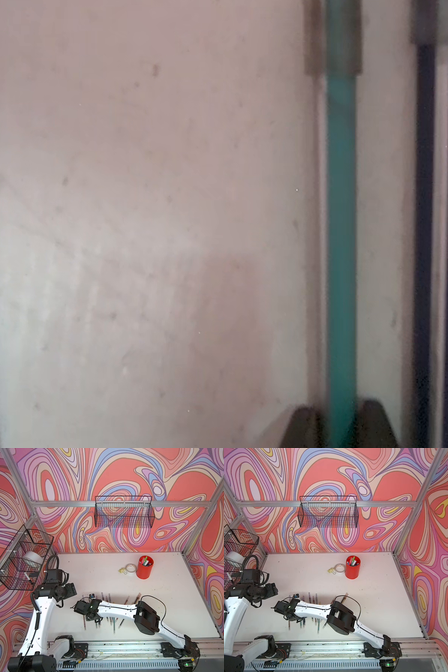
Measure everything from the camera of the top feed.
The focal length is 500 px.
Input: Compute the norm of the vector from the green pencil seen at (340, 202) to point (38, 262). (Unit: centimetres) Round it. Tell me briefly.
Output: ~6 centimeters
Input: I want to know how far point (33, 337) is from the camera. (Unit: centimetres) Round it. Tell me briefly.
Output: I'd estimate 11 centimeters.
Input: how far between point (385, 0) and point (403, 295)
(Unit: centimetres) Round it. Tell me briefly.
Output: That's roughly 5 centimeters.
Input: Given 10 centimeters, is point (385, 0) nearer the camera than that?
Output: Yes
